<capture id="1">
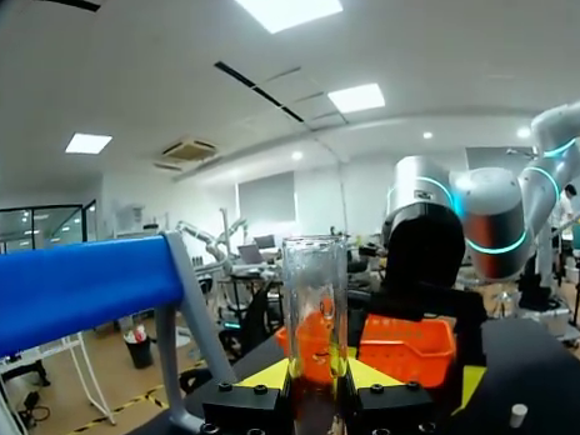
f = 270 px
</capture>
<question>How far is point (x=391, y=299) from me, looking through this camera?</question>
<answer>22 cm</answer>
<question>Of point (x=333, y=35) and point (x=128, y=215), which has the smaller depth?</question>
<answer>Point (x=333, y=35)</answer>
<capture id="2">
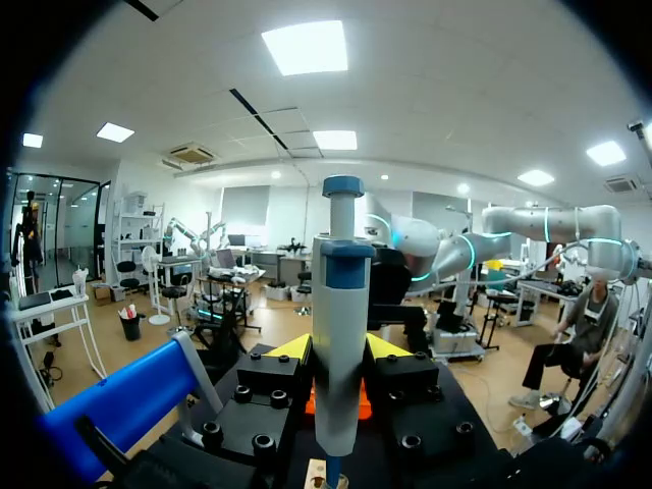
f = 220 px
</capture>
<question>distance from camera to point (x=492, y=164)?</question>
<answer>269 cm</answer>
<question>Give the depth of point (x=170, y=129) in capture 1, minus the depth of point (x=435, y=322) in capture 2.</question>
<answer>104 cm</answer>
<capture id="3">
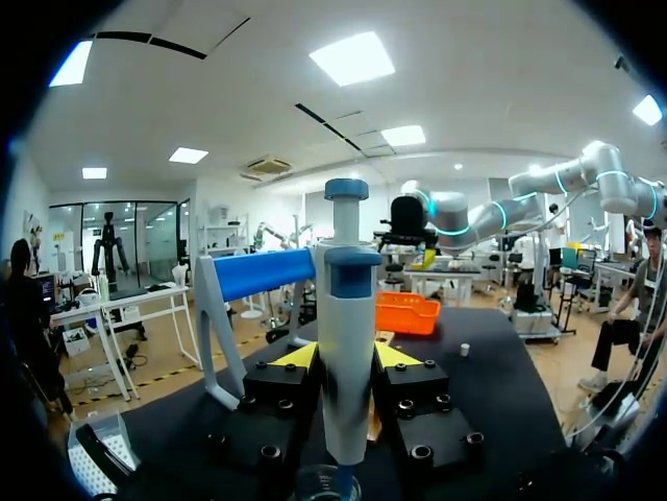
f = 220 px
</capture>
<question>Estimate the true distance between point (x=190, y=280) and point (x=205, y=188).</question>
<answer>219 cm</answer>
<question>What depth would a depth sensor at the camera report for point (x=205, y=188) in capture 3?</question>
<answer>405 cm</answer>
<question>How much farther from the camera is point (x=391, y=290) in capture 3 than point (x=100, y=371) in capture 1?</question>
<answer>196 cm</answer>
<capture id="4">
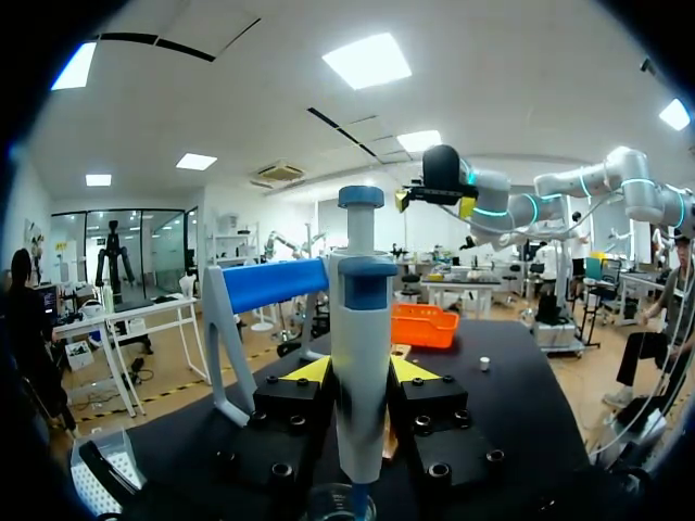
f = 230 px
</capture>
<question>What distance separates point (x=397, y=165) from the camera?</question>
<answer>383 cm</answer>
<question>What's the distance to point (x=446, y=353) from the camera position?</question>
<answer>57 cm</answer>
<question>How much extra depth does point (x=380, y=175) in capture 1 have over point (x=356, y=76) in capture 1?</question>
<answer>249 cm</answer>
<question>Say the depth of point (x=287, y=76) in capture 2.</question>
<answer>144 cm</answer>
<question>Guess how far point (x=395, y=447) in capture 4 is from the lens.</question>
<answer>26 cm</answer>
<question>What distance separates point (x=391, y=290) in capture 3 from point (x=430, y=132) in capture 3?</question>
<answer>267 cm</answer>
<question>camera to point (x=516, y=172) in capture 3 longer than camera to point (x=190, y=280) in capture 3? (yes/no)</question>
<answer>No</answer>
